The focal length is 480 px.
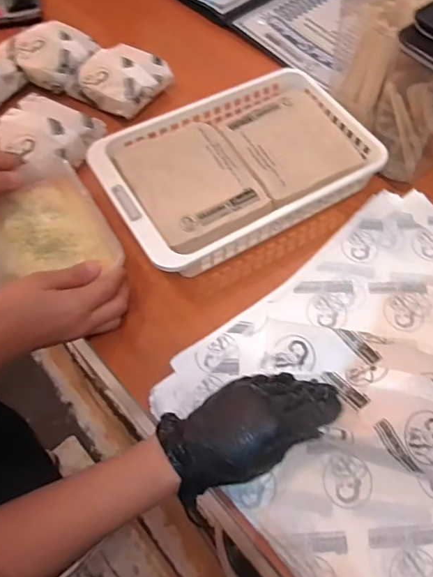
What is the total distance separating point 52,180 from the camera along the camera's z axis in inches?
21.07

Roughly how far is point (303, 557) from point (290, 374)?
14.3 cm

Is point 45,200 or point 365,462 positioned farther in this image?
point 45,200

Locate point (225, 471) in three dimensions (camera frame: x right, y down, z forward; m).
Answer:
(0.009, 0.135, 0.369)

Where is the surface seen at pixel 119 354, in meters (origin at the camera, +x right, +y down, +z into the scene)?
(-0.092, 0.063, 0.489)

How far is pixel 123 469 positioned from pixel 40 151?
0.368m

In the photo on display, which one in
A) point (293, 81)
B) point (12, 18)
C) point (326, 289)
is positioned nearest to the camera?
point (326, 289)

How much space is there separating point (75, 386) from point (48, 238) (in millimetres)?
980

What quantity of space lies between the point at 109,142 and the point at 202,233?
15.6 cm

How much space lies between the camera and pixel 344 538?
381mm

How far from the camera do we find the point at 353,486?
0.399 meters

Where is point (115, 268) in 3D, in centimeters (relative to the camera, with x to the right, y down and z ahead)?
(-9.2, -2.0, 46.4)

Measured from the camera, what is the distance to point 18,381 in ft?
4.700

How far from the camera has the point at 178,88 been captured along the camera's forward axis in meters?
0.678

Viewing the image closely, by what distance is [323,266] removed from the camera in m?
0.503

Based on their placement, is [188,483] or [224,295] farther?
[224,295]

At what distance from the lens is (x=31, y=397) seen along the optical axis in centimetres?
141.2

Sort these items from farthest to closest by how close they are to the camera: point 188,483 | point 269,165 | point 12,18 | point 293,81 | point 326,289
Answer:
1. point 12,18
2. point 293,81
3. point 269,165
4. point 326,289
5. point 188,483

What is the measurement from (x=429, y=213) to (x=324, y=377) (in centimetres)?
24.7

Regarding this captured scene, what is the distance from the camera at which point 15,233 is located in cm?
50.8

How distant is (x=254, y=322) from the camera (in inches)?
18.65

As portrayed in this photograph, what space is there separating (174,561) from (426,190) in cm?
102.7

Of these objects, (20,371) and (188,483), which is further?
(20,371)
